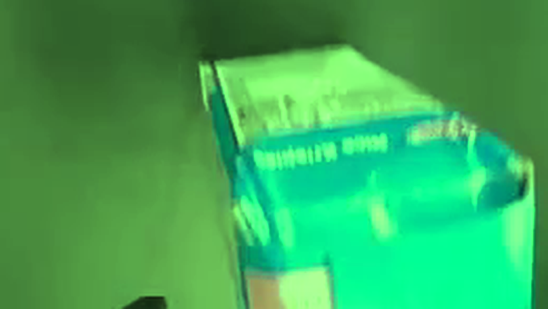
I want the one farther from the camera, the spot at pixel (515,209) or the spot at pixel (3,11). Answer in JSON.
{"estimate": "spot at pixel (3,11)"}
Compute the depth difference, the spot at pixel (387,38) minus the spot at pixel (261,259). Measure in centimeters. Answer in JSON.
{"estimate_cm": 11}
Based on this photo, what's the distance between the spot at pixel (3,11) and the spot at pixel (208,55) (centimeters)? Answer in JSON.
{"estimate_cm": 6}
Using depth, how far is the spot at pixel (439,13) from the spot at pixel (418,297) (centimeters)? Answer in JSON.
{"estimate_cm": 13}
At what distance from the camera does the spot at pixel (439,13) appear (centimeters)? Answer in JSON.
{"estimate_cm": 20}
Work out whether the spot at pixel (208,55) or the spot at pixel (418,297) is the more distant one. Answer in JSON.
{"estimate": "spot at pixel (208,55)"}
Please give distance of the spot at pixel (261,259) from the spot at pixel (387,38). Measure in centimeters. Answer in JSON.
{"estimate_cm": 13}
